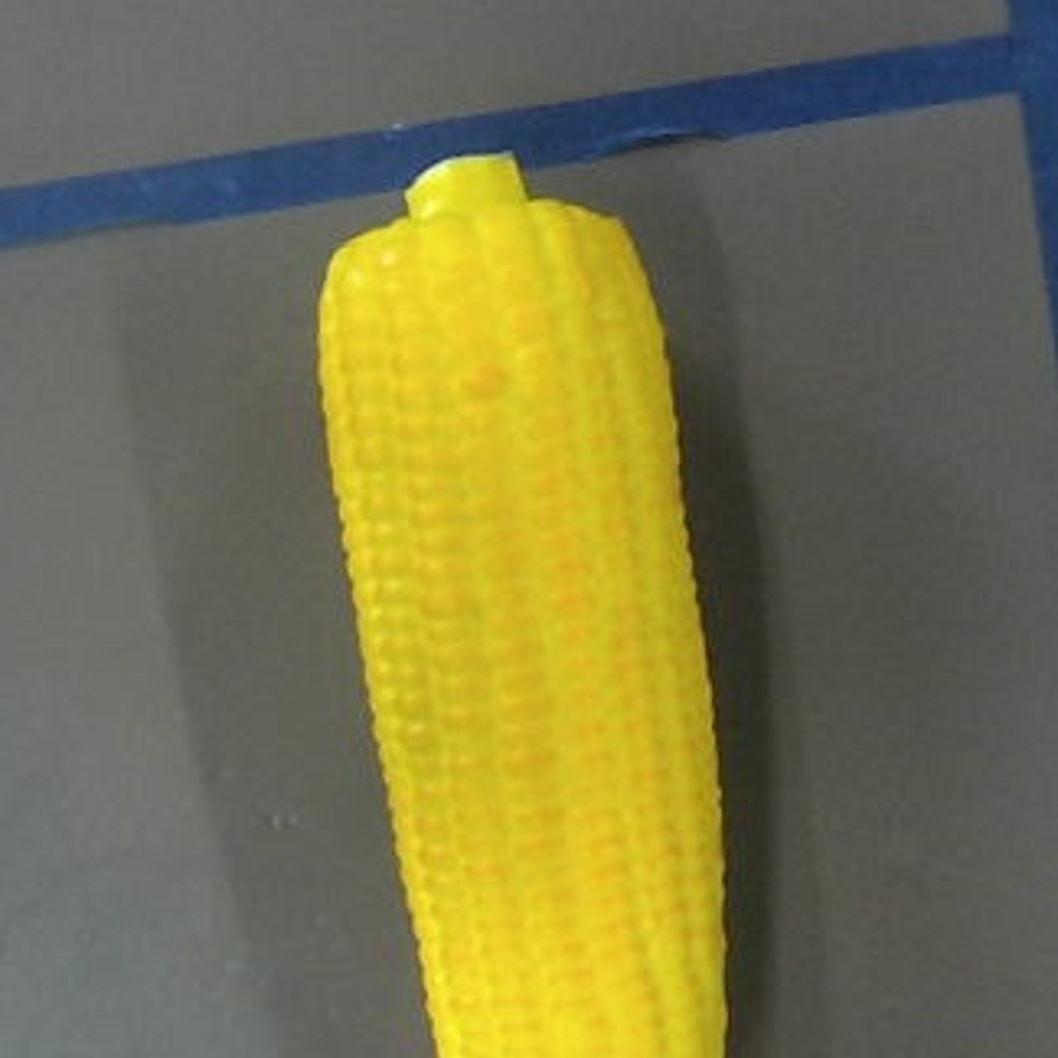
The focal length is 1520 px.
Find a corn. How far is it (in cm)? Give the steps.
Location: (501, 435)
Endpoints: (394, 815), (714, 772)
Apparent span = √((714 − 394)² + (815 − 772)²) = 323 px
True span ≈ 4.5 cm
Depth = focal length × true span / apparent span = 1520 × 4.5 / 323 = 21.2 cm
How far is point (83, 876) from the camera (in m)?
0.243
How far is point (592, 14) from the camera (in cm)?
23.9
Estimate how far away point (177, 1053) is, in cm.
24.5
